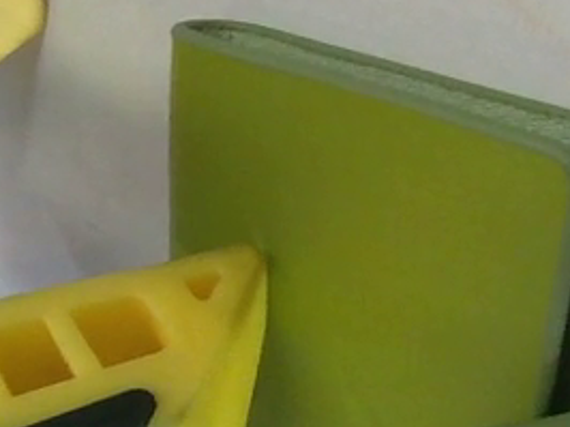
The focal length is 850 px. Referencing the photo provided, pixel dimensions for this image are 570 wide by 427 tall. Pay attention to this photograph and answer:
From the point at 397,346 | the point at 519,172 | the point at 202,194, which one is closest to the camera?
the point at 519,172

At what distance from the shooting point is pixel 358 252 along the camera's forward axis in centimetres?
11.2

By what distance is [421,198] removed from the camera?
0.335 feet

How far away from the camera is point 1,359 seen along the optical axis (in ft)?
0.343

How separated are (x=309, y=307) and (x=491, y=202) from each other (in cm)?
3.8

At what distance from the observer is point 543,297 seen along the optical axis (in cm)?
9.2

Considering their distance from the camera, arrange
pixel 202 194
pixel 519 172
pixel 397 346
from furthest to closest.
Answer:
pixel 202 194 → pixel 397 346 → pixel 519 172

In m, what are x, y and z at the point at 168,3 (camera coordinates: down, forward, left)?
(-0.039, 0.160, 0.021)

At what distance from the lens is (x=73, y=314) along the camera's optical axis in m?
0.109

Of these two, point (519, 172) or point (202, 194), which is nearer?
point (519, 172)

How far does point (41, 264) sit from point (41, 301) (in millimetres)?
118

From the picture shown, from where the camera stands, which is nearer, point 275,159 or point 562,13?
point 562,13

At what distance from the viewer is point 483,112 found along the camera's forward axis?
4.24 inches

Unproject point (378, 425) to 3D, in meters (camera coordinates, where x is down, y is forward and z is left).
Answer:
(0.030, 0.118, -0.013)

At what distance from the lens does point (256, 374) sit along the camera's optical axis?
0.137 m

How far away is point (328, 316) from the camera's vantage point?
120 millimetres

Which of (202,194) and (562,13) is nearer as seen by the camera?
(562,13)

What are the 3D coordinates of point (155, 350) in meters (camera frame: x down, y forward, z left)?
(0.018, 0.115, 0.017)

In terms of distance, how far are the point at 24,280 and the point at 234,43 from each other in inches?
5.11

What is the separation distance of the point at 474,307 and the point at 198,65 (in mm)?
58

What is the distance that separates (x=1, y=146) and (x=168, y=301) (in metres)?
0.128

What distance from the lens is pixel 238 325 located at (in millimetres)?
118
